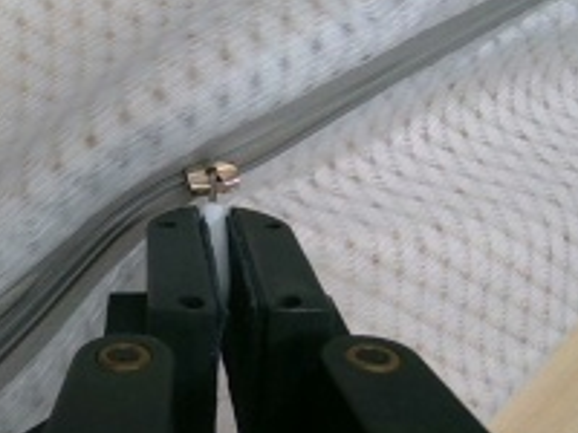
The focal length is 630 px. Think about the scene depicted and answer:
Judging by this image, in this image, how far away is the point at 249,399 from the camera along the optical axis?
84 mm

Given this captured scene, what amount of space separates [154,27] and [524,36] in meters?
0.100

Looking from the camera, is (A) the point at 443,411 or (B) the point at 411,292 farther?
(B) the point at 411,292

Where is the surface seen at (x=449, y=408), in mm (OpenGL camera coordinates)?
(16, -20, -68)

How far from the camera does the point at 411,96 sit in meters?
0.156

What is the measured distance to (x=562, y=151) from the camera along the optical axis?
186mm

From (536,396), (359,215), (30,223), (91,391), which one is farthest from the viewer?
(536,396)

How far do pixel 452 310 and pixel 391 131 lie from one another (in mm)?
45

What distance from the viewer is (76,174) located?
0.330ft

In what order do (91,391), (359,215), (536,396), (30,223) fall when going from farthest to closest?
(536,396) > (359,215) > (30,223) > (91,391)

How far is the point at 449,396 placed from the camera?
0.070 metres

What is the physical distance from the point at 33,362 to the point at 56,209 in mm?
26

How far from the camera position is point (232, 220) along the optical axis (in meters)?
0.107

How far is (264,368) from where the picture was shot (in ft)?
0.264

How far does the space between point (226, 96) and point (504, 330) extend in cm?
9.4

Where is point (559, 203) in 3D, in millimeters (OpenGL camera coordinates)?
(69, 3, -180)

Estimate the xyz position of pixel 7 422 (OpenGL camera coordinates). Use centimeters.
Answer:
(-4.6, -3.4, -9.4)

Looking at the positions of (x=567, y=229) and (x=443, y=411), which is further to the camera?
(x=567, y=229)

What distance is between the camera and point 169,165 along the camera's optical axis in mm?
113

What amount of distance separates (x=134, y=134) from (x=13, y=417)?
51mm

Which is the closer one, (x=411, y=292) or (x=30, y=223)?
(x=30, y=223)

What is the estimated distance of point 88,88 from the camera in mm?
114

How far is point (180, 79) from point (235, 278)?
0.038m
